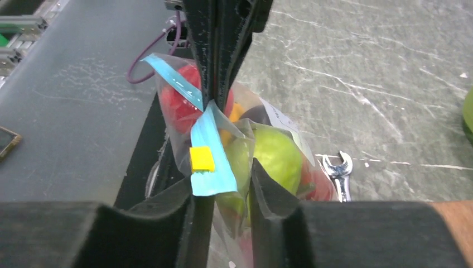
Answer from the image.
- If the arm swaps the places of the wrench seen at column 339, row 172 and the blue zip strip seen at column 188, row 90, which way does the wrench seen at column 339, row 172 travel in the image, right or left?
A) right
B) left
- B) left
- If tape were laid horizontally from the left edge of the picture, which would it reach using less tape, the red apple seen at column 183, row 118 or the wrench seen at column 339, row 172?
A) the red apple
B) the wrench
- A) the red apple
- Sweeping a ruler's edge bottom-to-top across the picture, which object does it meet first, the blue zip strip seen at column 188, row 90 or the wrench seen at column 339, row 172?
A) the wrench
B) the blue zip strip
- A) the wrench
